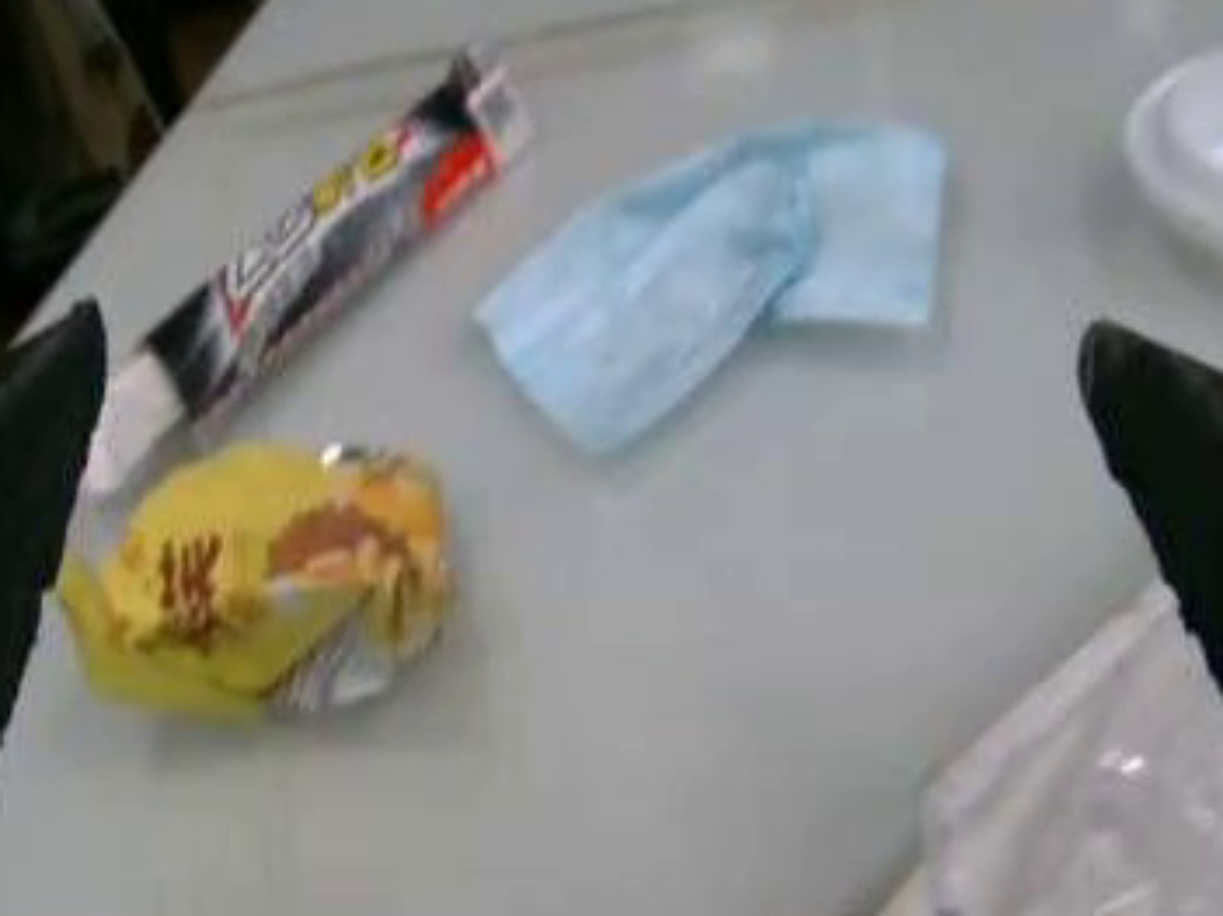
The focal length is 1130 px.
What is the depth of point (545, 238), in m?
0.390
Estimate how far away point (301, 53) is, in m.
0.580
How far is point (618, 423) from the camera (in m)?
0.336
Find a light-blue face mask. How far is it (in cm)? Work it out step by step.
Location: (796, 224)
Endpoints: (504, 365), (942, 184)
Span in pixels = √((942 - 504)² + (365 - 184)²) = 474 px
True span ≈ 14.4 cm
Depth = focal length × true span / span in pixels = 1130 × 14.4 / 474 = 34.3 cm
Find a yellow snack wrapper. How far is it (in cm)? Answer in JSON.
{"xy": [277, 579], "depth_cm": 28.5}
